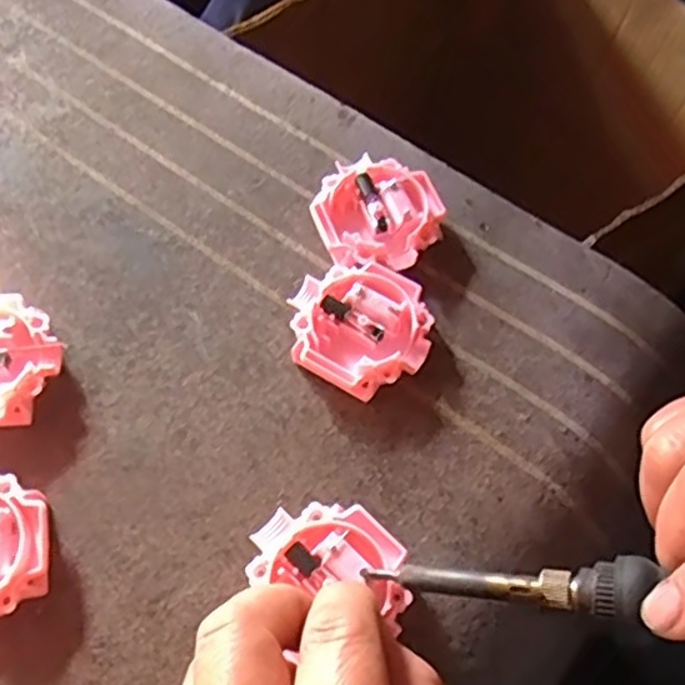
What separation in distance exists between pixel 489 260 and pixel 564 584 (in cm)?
14.8

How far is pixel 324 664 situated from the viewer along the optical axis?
7.17 inches

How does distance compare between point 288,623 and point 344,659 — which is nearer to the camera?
point 344,659

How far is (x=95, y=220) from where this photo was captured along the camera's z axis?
1.052 ft

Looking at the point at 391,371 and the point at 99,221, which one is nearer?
the point at 391,371

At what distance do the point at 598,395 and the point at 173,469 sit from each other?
6.50 inches

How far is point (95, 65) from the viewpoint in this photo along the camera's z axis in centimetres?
36.3

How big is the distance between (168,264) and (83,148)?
7.6 cm

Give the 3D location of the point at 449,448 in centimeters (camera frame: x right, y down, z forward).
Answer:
(4.0, 4.0, 27.6)

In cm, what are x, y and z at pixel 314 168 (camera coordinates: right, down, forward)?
(-1.3, -7.8, 33.7)

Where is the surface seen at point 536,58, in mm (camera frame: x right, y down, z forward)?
(203, -296, 791)

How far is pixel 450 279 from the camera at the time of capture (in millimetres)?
312

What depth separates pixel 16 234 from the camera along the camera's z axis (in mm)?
315

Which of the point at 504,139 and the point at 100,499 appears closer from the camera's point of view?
the point at 100,499

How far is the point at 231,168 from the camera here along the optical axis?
336 mm

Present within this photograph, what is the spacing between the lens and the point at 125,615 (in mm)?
245

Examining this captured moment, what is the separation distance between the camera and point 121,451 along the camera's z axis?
0.892ft

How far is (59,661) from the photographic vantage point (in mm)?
238

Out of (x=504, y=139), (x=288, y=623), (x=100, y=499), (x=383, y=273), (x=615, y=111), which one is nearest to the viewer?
(x=288, y=623)

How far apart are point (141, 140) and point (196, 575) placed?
0.199 meters

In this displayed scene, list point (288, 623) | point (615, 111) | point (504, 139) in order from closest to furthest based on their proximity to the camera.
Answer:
1. point (288, 623)
2. point (615, 111)
3. point (504, 139)

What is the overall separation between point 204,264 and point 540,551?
17.5 centimetres

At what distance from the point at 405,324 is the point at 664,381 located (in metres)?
0.110
